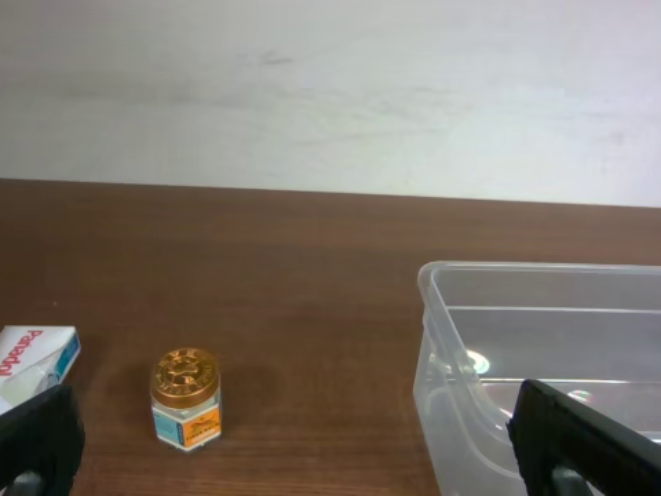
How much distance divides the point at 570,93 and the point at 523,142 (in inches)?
3.08

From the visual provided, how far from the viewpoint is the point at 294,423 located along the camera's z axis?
0.293 metres

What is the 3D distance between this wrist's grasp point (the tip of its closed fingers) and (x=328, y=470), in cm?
19.8

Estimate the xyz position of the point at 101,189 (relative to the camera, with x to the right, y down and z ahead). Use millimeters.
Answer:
(-313, -80, 590)

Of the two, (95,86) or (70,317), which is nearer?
(70,317)

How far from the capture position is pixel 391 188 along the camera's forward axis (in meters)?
0.637

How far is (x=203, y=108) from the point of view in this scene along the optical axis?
0.572 meters

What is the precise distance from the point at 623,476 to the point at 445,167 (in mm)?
588

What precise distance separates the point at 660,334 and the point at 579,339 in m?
0.057

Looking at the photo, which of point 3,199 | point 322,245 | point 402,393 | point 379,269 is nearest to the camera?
point 402,393

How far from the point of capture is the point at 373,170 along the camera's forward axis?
623mm

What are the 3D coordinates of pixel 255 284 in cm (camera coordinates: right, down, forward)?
(-7.2, 3.5, 42.5)

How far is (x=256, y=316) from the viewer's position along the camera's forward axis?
0.386 metres

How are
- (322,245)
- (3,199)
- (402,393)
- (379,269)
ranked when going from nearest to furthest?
(402,393), (379,269), (322,245), (3,199)

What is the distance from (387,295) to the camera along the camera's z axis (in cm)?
42.6

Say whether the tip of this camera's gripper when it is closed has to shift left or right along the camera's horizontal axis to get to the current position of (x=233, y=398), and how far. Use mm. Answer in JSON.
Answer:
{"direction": "left", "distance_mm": 61}

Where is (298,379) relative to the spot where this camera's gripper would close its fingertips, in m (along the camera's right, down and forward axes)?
(-0.017, 0.062, 0.232)

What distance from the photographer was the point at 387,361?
350mm

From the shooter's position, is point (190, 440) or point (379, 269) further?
point (379, 269)

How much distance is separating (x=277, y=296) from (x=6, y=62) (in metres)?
0.470

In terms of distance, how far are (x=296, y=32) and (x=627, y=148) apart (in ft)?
1.529

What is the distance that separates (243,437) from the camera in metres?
0.280

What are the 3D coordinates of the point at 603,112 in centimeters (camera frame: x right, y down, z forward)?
(35.3, -17.6, 59.8)

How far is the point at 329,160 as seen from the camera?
614 millimetres

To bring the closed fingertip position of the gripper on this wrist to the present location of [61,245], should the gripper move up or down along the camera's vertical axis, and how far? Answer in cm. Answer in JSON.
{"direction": "up", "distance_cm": 3.6}

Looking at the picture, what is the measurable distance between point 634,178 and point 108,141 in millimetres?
729

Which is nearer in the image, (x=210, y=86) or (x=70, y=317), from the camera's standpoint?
(x=70, y=317)
